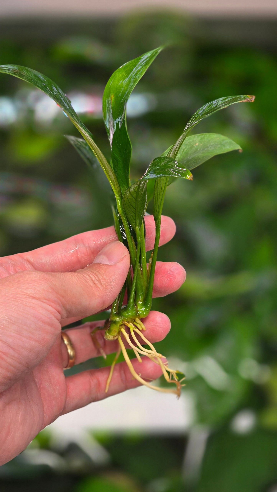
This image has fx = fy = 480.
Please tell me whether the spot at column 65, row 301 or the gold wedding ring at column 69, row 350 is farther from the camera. The more distant is the gold wedding ring at column 69, row 350.
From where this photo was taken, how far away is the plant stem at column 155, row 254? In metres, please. Close to 0.258m.
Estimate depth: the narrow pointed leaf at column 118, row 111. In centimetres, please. Looks like 23.8cm.
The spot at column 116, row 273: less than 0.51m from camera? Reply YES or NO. YES.
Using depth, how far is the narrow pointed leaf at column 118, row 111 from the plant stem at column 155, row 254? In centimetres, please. Straight line: 7.6cm.
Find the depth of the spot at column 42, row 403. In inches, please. Maybe 10.5in.
